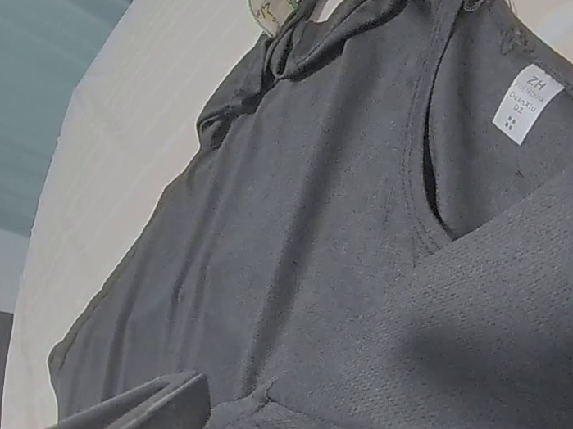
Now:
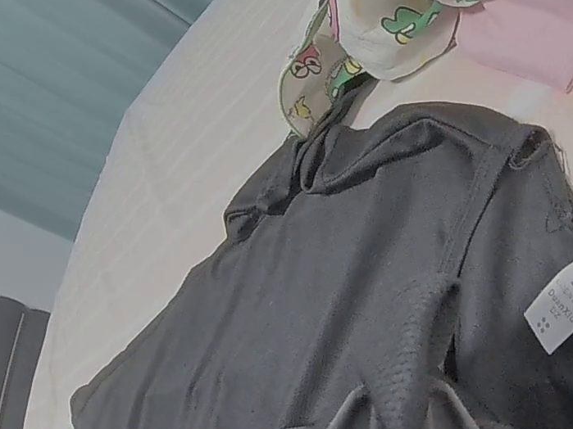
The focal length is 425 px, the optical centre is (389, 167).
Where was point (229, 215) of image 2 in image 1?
[202, 124]
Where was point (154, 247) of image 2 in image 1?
[122, 191]
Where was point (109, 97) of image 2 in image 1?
[54, 82]
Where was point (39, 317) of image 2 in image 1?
[3, 318]
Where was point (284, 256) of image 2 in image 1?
[261, 142]
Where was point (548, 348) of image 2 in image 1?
[516, 139]
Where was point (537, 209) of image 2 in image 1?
[491, 41]
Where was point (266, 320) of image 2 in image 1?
[248, 200]
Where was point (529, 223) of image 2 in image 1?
[485, 52]
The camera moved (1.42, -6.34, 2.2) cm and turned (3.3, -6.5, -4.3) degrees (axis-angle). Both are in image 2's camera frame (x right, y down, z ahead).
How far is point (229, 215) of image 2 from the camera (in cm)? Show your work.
Same point in image 1: (202, 124)
Lens distortion: too large to triangulate
Depth ≈ 31.7 cm
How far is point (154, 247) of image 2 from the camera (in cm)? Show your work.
Same point in image 1: (122, 191)
Lens distortion: too large to triangulate
Depth ≈ 47.2 cm
